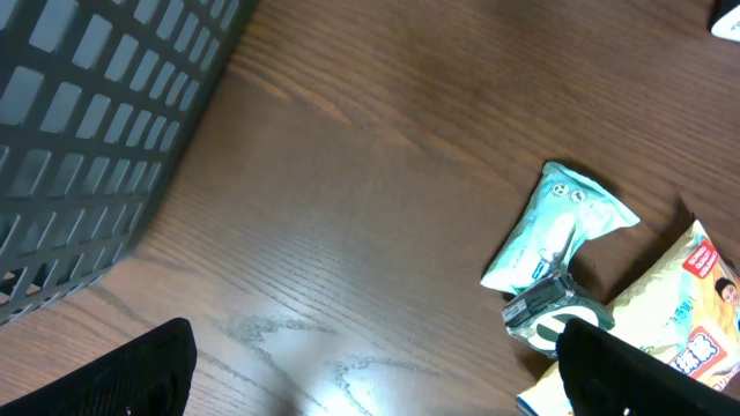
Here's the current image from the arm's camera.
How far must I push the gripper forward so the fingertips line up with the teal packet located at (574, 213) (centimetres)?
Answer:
Looks like 20.7 centimetres.
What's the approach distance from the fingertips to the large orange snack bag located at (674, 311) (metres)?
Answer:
Estimated 0.155 metres.
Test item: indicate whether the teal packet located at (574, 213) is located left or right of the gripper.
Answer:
It's right for the teal packet located at (574, 213).
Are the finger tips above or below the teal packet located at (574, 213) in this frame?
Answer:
In the frame, the finger tips are below the teal packet located at (574, 213).
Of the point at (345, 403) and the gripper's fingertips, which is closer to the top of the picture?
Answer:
The gripper's fingertips are nearer the top of the picture than the point at (345, 403).
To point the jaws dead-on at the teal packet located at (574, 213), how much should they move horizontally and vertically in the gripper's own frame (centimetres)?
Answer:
Aligning the claw with the teal packet located at (574, 213) in the gripper's own frame takes 16.8 centimetres to the right and 6.7 centimetres down.
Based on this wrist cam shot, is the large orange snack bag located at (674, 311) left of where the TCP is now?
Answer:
No.
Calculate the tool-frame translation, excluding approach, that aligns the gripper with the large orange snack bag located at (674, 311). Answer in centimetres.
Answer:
You'd move 23.6 centimetres to the right and 12.7 centimetres down.
